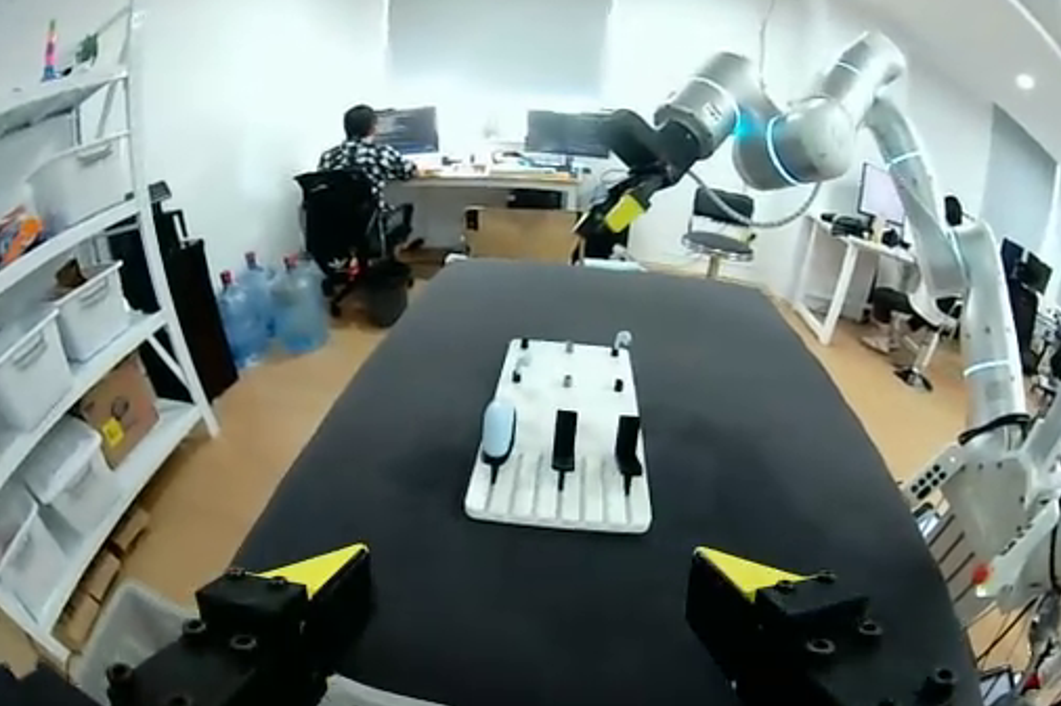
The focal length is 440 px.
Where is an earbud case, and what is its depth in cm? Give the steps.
Location: (497, 430)
Edges: (494, 466), (502, 399)
Size in pixels = √((502 - 494)² + (466 - 399)²) = 67 px
Physical size ≈ 5.8 cm
Distance from the camera = focal length × physical size / size in pixels = 440 × 5.8 / 67 = 38.1 cm
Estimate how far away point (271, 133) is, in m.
1.903
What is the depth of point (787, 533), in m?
0.341
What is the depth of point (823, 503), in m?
0.368
